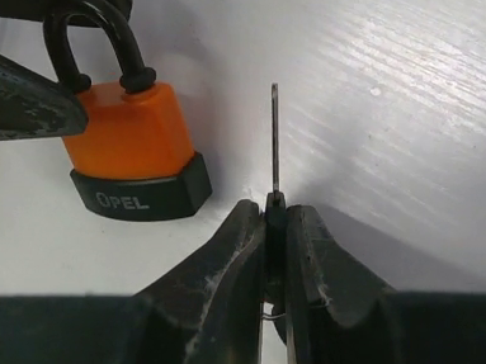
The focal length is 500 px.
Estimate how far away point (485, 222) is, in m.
0.137
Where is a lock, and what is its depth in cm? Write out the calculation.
Pixel: (140, 171)
Opposite edges: (66, 4), (159, 219)
Apparent span = sqrt((159 - 66)^2 + (219 - 4)^2) = 234 px
Real span ≈ 7.3 cm
Depth = focal length * real span / apparent span = 500 * 7.3 / 234 = 15.6 cm
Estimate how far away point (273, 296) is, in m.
0.130
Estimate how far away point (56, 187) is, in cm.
21.0
